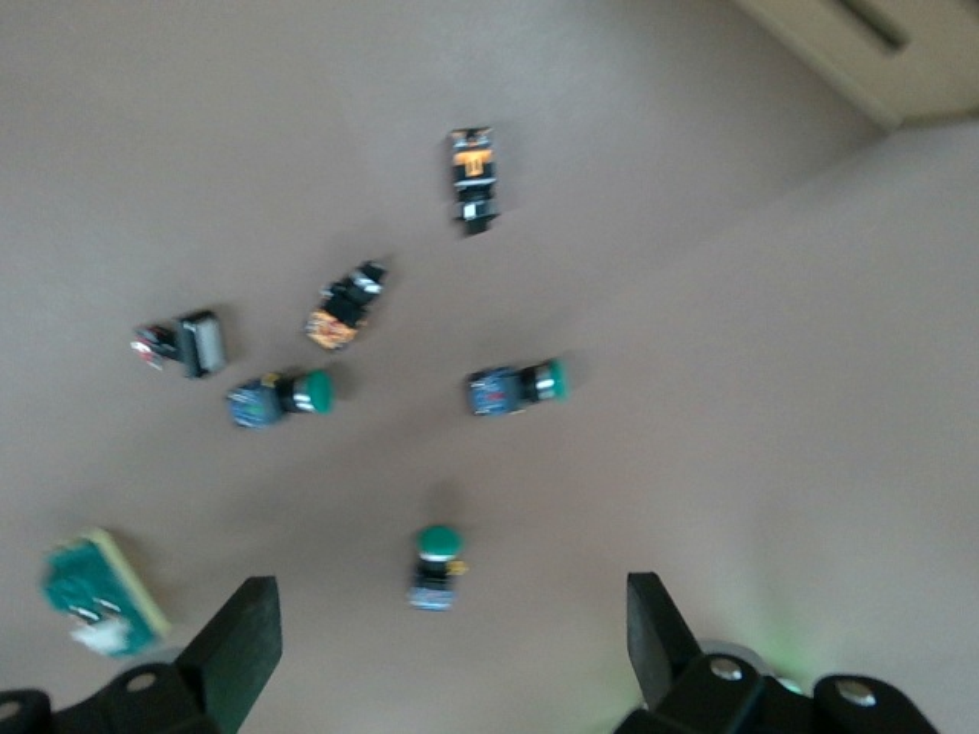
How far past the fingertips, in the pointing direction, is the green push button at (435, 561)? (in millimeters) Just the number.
366
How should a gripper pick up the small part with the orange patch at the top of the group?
Close the fingers gently on its two long sides and lift it straight up.
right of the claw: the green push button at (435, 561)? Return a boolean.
false
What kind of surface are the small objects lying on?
A plain, greyish-beige flat surface
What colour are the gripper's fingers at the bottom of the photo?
The gripper's fingers are black.
